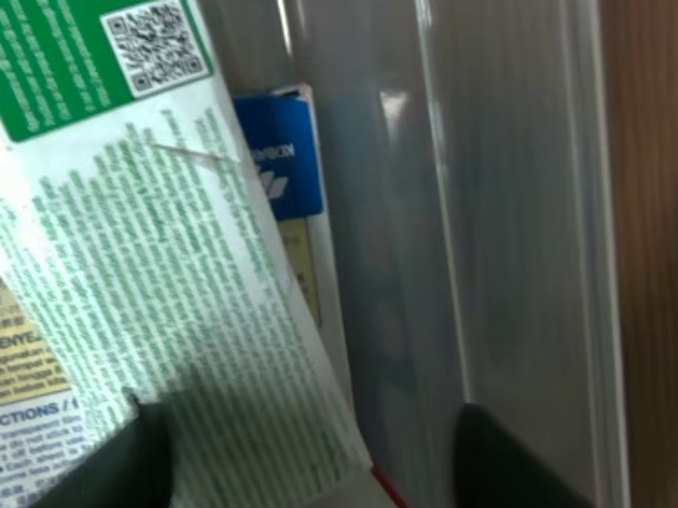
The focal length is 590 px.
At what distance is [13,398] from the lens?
0.421ft

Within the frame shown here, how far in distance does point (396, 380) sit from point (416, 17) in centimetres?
11.1

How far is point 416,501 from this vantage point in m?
0.20

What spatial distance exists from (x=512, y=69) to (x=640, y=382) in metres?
0.13

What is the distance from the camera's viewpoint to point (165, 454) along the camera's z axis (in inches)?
3.56

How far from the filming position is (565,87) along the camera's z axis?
0.632 feet

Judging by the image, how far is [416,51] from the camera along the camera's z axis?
17.2 cm

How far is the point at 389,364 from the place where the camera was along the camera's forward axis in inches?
7.34

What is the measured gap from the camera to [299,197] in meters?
0.14

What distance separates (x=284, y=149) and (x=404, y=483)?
0.12 m

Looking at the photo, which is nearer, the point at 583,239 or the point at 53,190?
the point at 53,190

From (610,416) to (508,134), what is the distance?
115 mm

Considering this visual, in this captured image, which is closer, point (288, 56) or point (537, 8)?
point (288, 56)

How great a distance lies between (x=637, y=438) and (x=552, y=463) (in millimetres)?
40

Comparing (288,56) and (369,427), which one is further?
(369,427)

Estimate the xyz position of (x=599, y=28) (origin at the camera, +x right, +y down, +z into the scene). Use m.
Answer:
(0.085, -0.074, 0.193)

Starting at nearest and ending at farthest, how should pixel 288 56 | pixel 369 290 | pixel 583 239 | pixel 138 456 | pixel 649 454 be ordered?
1. pixel 138 456
2. pixel 288 56
3. pixel 369 290
4. pixel 583 239
5. pixel 649 454

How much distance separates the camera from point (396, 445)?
0.19 m

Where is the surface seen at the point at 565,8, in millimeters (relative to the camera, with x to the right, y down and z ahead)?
(72, -79, 187)

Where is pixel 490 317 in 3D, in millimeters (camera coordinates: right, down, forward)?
(50, 21, 197)

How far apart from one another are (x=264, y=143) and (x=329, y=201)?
0.04 meters

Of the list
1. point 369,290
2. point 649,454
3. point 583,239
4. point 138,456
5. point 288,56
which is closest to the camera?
point 138,456

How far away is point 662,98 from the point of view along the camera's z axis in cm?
20.7
